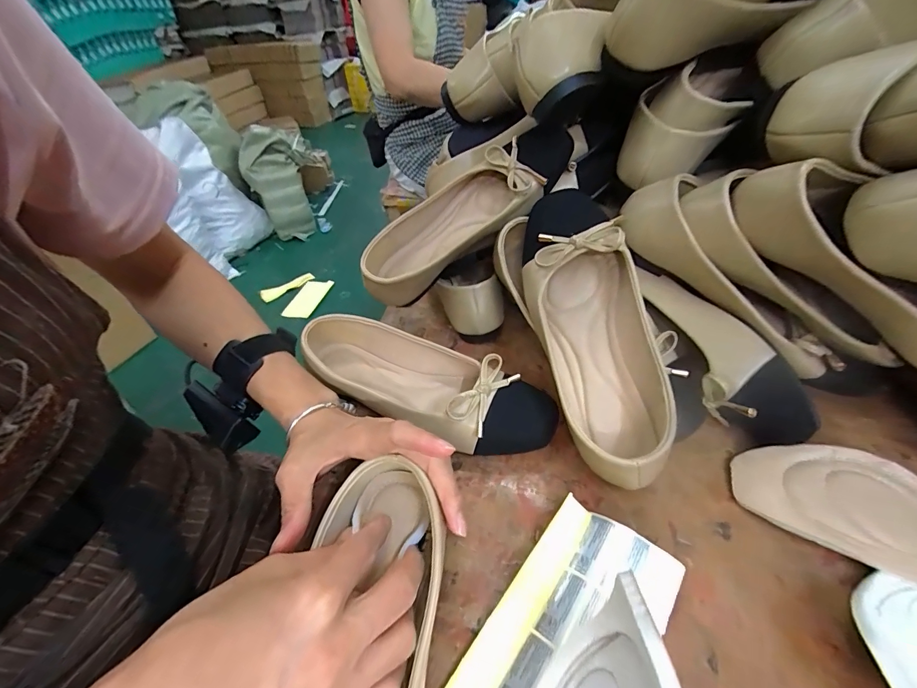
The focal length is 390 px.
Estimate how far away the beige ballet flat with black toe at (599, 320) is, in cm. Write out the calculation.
Opposite edges: (549, 193), (646, 487)
Actual size ≈ 25.0 cm
Apparent size = √((646 - 549)² + (487 - 193)²) = 310 px
Distance = focal length × actual size / apparent size = 390 × 25.0 / 310 = 31.5 cm
